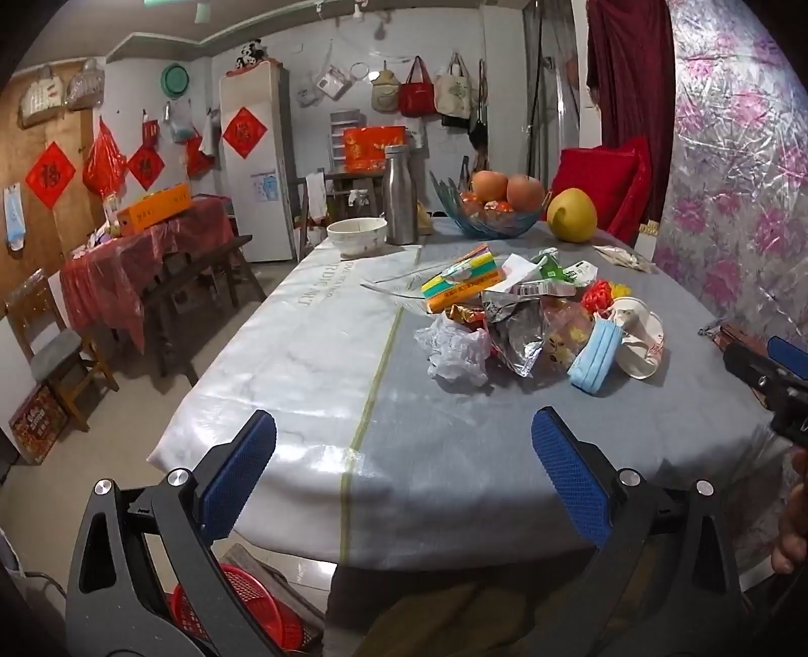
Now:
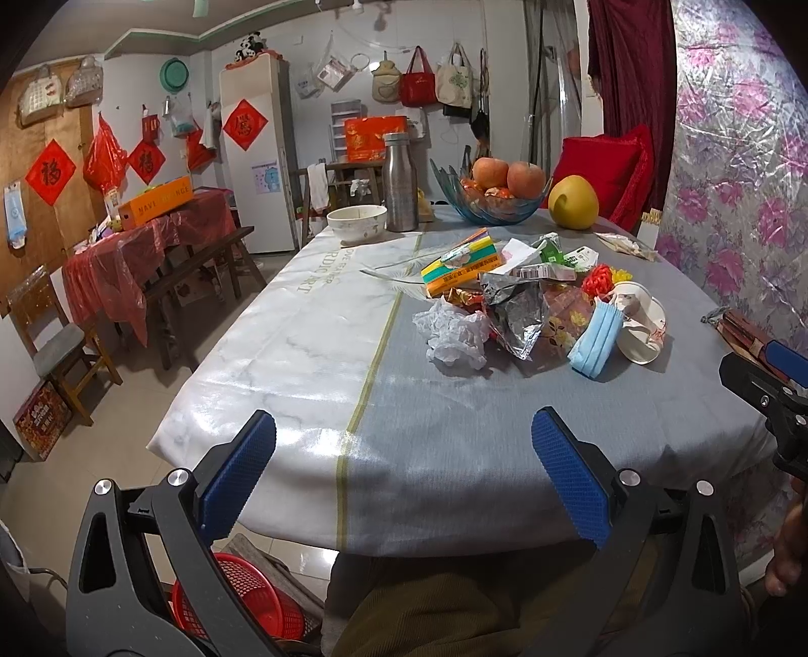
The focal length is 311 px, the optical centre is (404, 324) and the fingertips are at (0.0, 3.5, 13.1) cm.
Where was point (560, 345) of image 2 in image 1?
[560, 362]
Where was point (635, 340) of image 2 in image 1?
[634, 355]
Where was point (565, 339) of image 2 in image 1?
[565, 356]
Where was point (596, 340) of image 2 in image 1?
[595, 356]
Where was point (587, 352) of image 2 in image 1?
[587, 367]
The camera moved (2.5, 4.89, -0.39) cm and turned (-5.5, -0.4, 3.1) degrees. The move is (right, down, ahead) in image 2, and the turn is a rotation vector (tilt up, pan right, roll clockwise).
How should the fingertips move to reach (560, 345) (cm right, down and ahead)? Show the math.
In image 1: (560, 362)
Lens distortion: too large to triangulate
Estimated depth: about 27.7 cm
Right of the camera: about 15.3 cm
Down from the camera: about 2.1 cm
From the fingertips = (right, down, depth) - fingertips = (15.3, 2.1, 27.7) - (0.0, 3.5, 13.1) = (15.3, -1.4, 14.6) cm
Between the fingers? no
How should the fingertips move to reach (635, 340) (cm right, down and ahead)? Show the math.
In image 1: (634, 355)
Lens distortion: too large to triangulate
Estimated depth: about 24.8 cm
Right of the camera: about 23.1 cm
Down from the camera: about 1.6 cm
From the fingertips = (right, down, depth) - fingertips = (23.1, 1.6, 24.8) - (0.0, 3.5, 13.1) = (23.1, -1.9, 11.7) cm
Between the fingers? no
